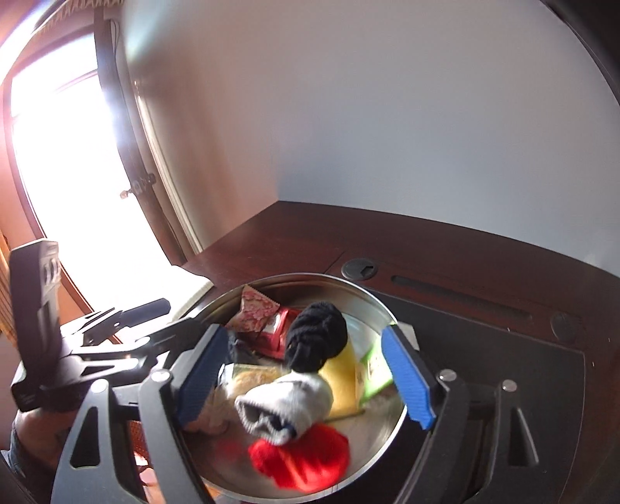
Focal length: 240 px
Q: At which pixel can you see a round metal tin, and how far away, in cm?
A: (382, 310), 23 cm
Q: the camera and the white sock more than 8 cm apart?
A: yes
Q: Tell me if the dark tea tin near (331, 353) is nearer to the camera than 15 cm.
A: can't see any dark tea tin
